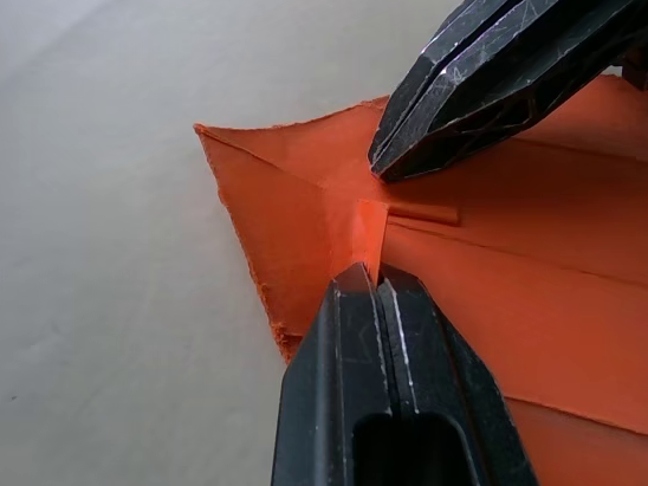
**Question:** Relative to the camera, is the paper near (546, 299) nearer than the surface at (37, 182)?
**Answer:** yes

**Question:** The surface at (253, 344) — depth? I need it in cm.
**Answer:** 9.5 cm

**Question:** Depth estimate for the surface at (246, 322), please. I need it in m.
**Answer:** 0.097 m

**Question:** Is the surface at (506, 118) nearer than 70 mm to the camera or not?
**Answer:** no

